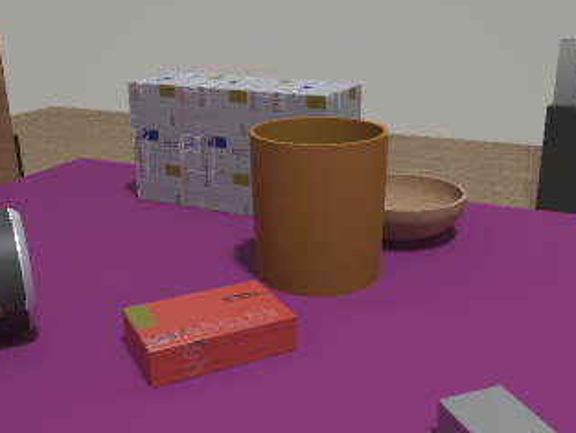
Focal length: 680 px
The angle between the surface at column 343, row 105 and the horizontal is 90 degrees.
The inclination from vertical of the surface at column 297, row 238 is 2 degrees.
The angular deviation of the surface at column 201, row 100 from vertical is 0 degrees.
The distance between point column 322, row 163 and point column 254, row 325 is 4.4 in.
